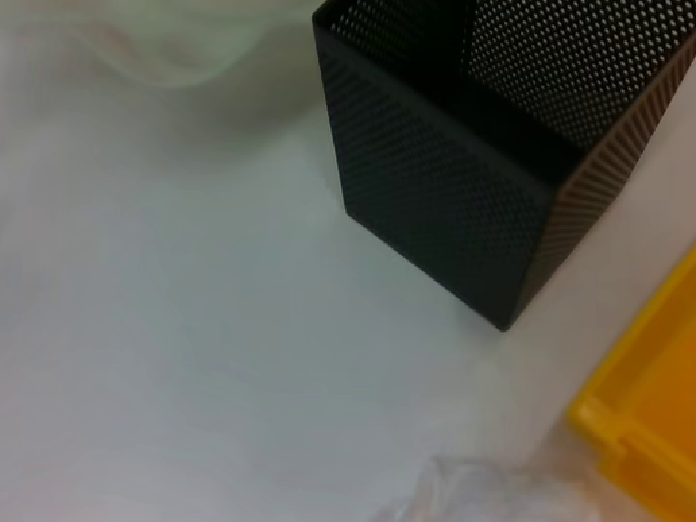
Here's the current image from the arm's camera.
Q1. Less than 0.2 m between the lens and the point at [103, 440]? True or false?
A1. False

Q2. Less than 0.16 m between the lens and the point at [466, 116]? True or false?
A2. False

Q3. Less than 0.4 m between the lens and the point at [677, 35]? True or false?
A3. True

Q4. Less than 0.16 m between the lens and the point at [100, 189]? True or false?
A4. False

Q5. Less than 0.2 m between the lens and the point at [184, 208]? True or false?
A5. False

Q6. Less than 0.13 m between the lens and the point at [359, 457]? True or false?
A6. False

